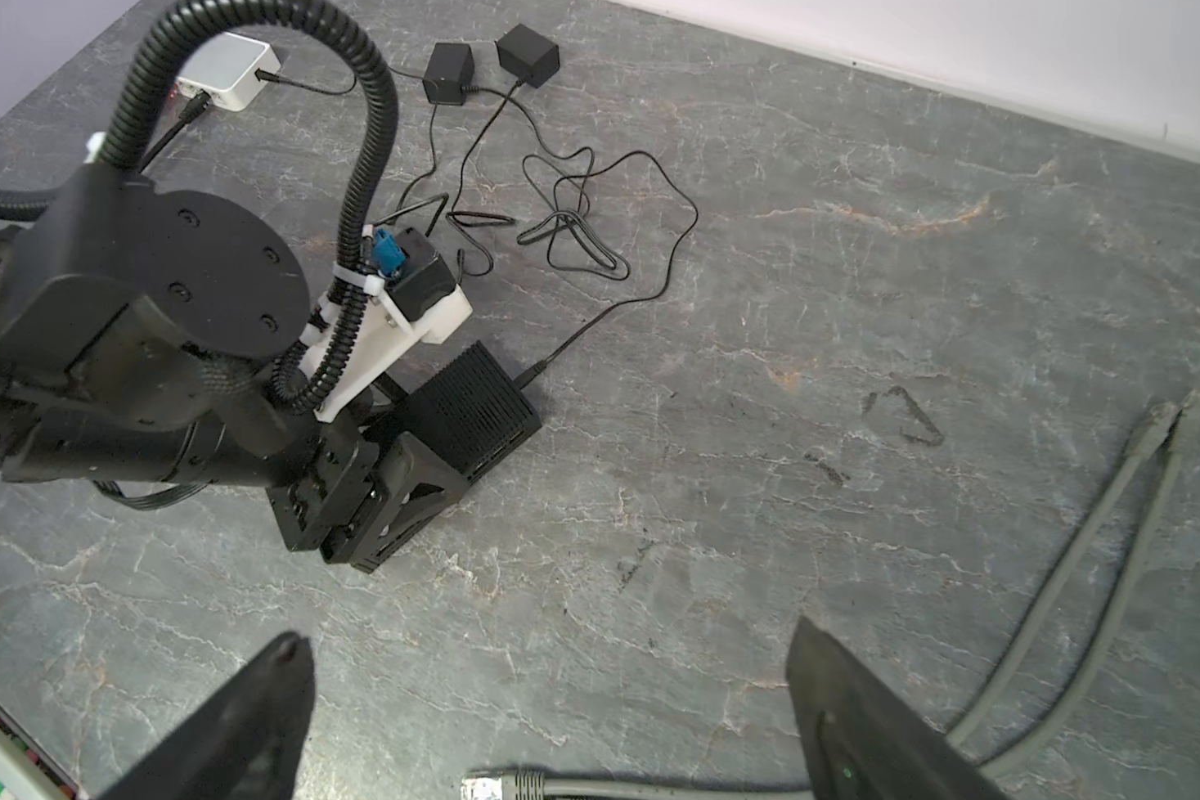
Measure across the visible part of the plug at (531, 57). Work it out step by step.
Physical size ~ 5.7 cm
Opposite edges: (502, 37), (554, 73)
Apparent size = sqrt((554 - 502)**2 + (73 - 37)**2) = 63 px
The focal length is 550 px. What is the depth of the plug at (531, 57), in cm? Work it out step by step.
Depth = focal length * physical size / apparent size = 550 * 5.7 / 63 = 49.8 cm
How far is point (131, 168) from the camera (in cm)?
16.9
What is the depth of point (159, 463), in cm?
22.2
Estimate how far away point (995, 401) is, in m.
0.358
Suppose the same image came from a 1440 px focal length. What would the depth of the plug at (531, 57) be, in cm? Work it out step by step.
Depth = focal length * physical size / apparent size = 1440 * 5.7 / 63 = 130.3 cm
